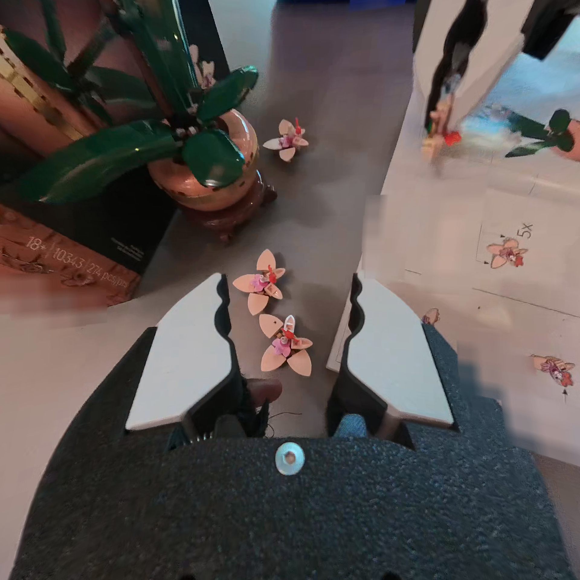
the point at column 393, row 99 depth estimate: 0.264 meters.
more distant: the point at column 455, row 99 or the grey table seen at column 329, row 188: The grey table seen at column 329, row 188.
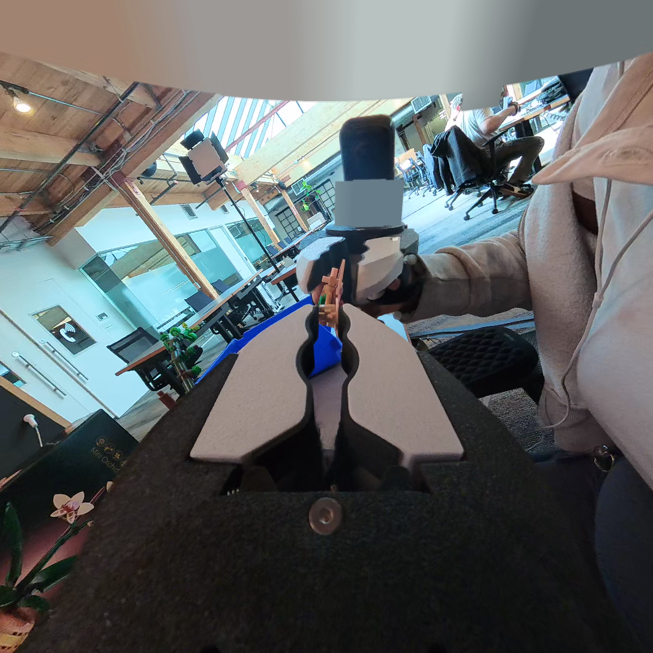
the little tan-and-pink brick flower seen at column 332, row 289 depth estimate: 0.145 meters.
more distant: the point at column 45, row 236 or the point at column 421, row 385: The point at column 45, row 236.
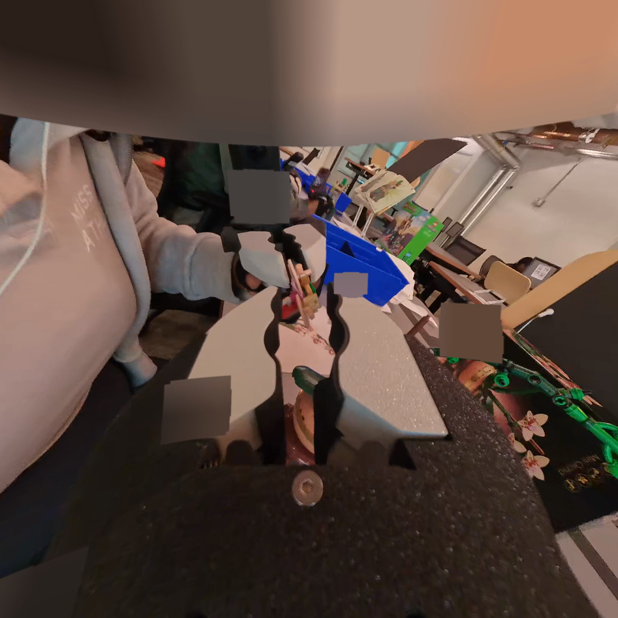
the point at column 408, row 392 depth estimate: 0.072 meters.
more distant: the point at column 498, row 601 or the point at column 19, row 316: The point at column 19, row 316.
